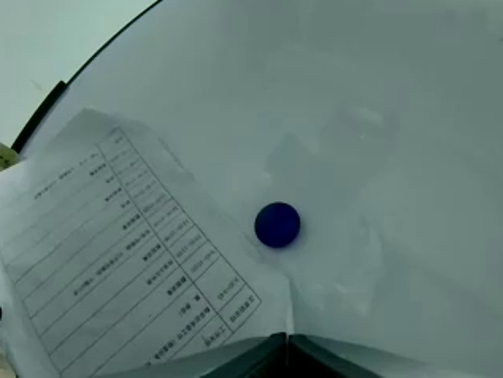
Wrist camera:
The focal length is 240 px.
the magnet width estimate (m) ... 0.032
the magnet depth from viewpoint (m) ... 0.160
